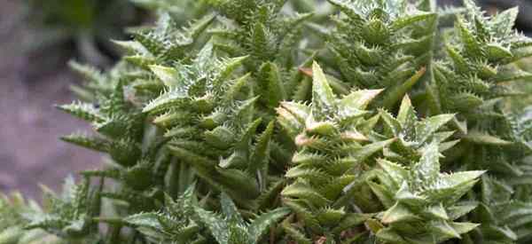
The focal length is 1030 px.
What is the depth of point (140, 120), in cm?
94.4
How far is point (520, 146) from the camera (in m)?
0.916
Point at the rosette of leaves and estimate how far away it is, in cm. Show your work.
Location: (215, 124)
Opposite edges: (181, 64), (252, 204)
Apparent span = sqrt((252 - 181)^2 + (204 - 64)^2) = 157 px
Physical span ≈ 13.0 cm
Depth = focal length * physical span / apparent span = 1030 * 13.0 / 157 = 85.3 cm
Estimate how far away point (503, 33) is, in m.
0.870
